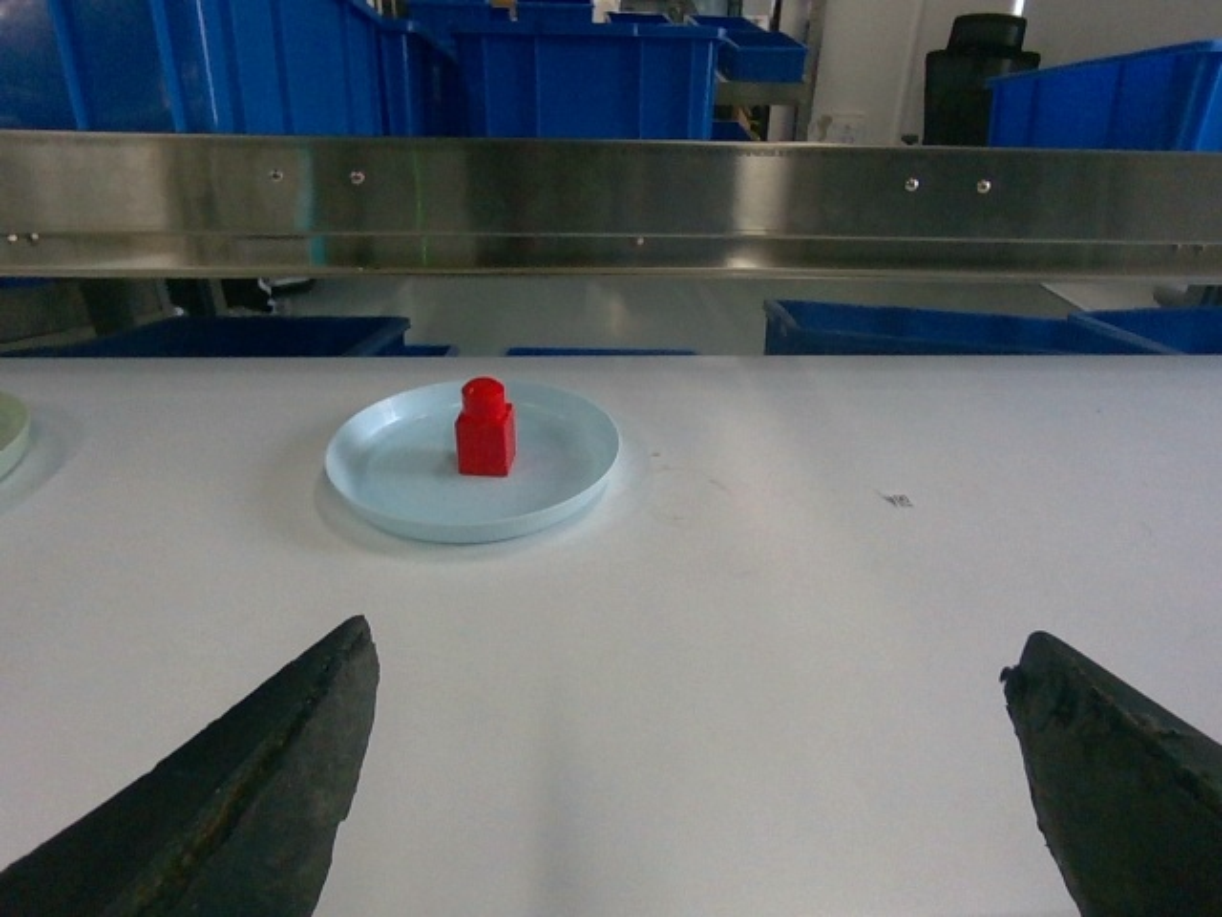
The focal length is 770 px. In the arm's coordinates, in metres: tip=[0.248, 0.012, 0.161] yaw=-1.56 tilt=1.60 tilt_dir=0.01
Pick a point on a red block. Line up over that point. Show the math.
Red block: pixel (487, 426)
Where the gripper would land: below the image
Error right in the image ≈ -0.095 m
Error up in the image ≈ 0.335 m
Image right, in the arm's axes = (cos(yaw), sin(yaw)) = (cos(-1.56), sin(-1.56)) = (0.011, -1.000)
Image up, in the arm's axes = (-sin(yaw), cos(yaw)) = (1.000, 0.011)
Move = error right · image right + error up · image up = -0.095 · (0.011, -1.000) + 0.335 · (1.000, 0.011) = (0.334, 0.099) m
Goal = tip + move = (0.248, 0.012) + (0.334, 0.099) = (0.582, 0.111) m
Distance to move = √(0.334² + 0.099²) = 0.348 m
Lined up to begin with (within 0.02 m)? 0.348 ≥ 0.02, so no
